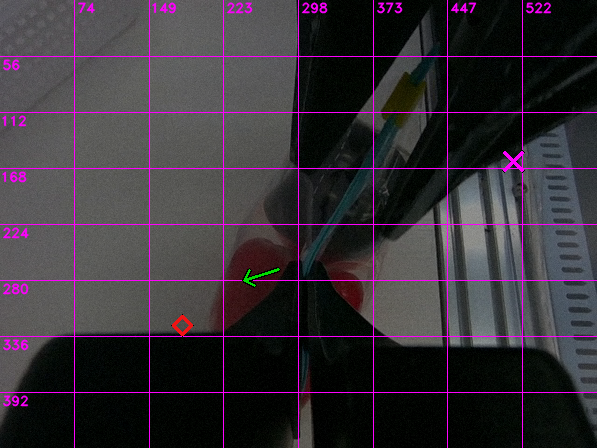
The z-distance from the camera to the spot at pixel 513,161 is 33 cm.
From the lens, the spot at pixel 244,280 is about 16 cm away.
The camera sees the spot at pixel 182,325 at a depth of 30 cm.
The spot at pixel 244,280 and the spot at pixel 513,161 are 29 cm apart.
